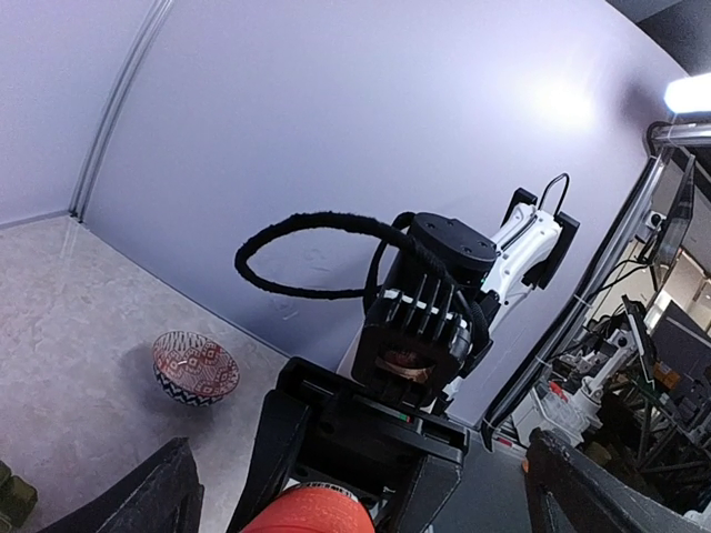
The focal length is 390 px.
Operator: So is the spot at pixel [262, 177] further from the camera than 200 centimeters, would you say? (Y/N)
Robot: N
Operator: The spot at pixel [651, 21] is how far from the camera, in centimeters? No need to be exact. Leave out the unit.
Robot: 177
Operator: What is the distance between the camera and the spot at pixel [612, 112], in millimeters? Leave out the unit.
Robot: 614
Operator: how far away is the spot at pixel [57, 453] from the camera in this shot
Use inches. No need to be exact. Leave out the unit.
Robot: 11
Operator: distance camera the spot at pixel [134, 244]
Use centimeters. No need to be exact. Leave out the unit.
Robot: 75
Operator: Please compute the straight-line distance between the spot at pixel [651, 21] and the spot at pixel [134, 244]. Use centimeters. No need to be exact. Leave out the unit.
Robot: 316
